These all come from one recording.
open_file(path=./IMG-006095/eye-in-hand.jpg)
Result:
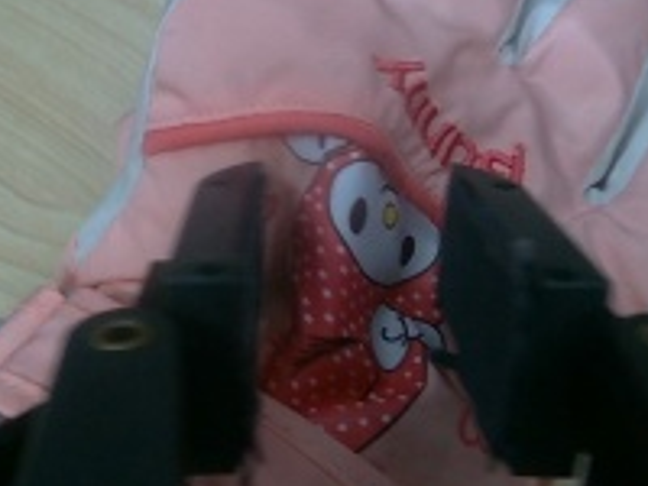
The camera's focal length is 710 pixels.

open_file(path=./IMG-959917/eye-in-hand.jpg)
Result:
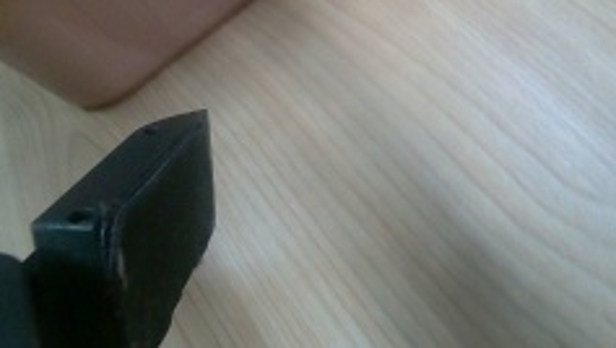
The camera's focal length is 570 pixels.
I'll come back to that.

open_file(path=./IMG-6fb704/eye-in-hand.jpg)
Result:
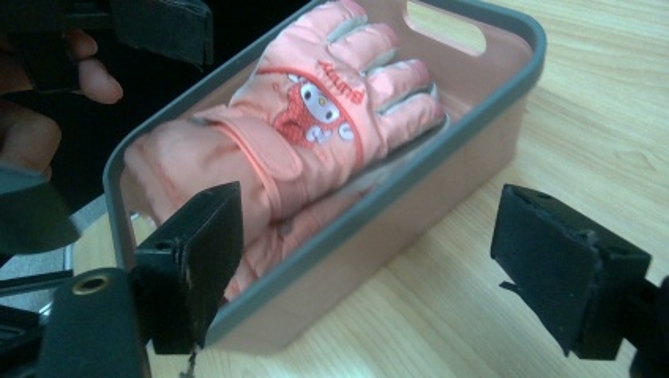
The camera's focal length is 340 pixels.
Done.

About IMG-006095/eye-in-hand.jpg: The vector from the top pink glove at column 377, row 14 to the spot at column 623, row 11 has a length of 55 millimetres.
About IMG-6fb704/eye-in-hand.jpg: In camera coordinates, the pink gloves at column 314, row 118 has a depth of 190 millimetres.
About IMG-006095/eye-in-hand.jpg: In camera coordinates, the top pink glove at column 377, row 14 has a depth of 118 millimetres.
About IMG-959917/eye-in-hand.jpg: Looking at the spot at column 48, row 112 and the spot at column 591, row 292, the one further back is the spot at column 48, row 112.
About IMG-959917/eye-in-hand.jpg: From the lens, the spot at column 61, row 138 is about 256 millimetres away.
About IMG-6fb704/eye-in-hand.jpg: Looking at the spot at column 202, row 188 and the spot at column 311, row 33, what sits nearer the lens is the spot at column 202, row 188.
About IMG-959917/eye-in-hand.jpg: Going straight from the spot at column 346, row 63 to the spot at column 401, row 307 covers 95 millimetres.
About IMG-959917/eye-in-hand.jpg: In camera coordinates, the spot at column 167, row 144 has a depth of 78 millimetres.
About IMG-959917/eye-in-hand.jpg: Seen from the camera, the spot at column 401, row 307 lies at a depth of 166 millimetres.
